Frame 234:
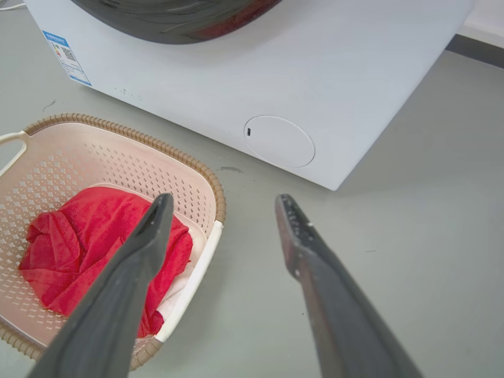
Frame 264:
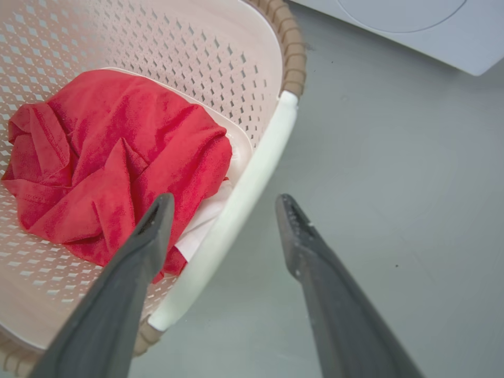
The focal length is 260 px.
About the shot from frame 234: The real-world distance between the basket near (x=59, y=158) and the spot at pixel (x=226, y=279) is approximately 31.4 cm.
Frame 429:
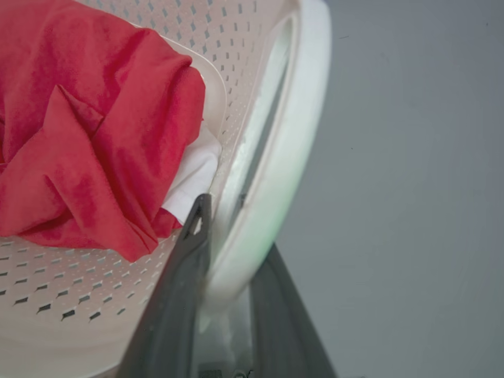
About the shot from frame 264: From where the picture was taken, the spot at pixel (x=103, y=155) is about 25.8 cm away.
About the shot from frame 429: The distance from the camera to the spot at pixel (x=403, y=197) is 31.5 cm.
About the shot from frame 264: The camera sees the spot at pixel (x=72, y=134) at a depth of 25.3 cm.
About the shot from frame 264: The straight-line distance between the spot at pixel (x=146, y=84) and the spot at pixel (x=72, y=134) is 9.6 cm.
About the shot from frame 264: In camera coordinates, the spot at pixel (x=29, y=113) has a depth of 24.3 cm.
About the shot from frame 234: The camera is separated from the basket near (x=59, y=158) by 35.8 cm.
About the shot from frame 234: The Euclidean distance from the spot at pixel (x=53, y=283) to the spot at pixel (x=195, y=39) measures 34.9 cm.
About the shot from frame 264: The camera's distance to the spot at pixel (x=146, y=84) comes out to 26.6 cm.
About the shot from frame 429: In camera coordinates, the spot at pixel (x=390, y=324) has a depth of 29.6 cm.
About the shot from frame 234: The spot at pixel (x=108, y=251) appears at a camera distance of 34.4 cm.
